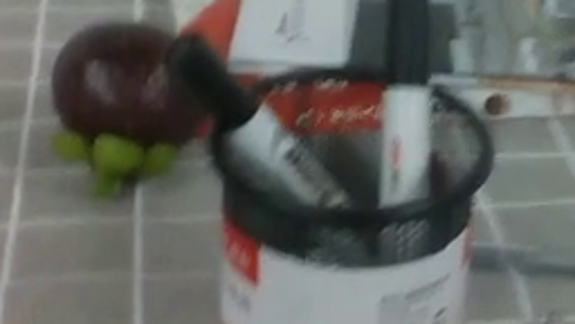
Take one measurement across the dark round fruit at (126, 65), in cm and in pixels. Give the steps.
Actual span ≈ 5.0 cm
Opposite edges: (126, 23), (126, 138)
Span in the image = 138 − 23 = 115 px
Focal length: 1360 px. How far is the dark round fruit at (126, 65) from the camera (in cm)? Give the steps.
Depth = focal length × actual span / span in the image = 1360 × 5.0 / 115 = 59.1 cm
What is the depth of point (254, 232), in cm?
40.9
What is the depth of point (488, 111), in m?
0.63
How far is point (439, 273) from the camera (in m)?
0.42
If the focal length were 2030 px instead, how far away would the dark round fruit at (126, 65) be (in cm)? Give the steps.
Depth = focal length × actual span / span in the image = 2030 × 5.0 / 115 = 88.3 cm
